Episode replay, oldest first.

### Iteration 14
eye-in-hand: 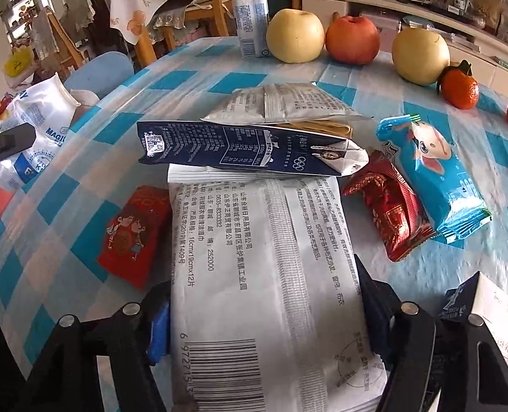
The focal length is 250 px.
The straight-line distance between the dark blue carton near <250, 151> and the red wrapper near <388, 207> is 8.2 cm.
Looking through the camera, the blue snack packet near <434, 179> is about 12.2 cm away.
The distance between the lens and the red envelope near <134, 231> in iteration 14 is 13.9 cm.

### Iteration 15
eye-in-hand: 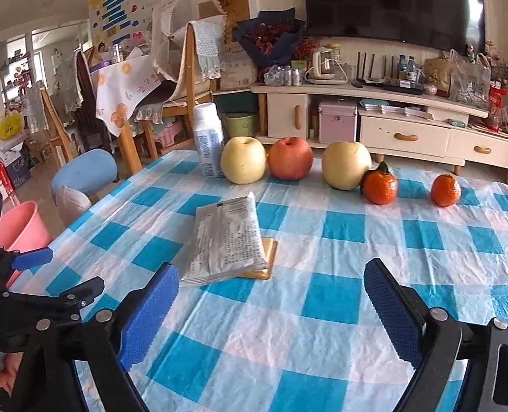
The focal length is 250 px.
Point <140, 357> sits 7.0 cm from the camera.
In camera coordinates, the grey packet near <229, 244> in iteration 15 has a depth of 26.8 cm.
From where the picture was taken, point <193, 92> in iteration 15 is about 128.6 cm away.
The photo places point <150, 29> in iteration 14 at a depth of 109.5 cm.
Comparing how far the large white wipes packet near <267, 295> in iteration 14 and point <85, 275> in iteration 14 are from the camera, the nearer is the large white wipes packet near <267, 295> in iteration 14.
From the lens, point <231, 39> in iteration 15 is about 144.4 cm away.
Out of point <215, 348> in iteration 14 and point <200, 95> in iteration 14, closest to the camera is point <215, 348> in iteration 14.
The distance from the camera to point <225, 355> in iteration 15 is 18.8 cm.
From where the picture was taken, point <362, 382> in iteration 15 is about 14.8 cm away.
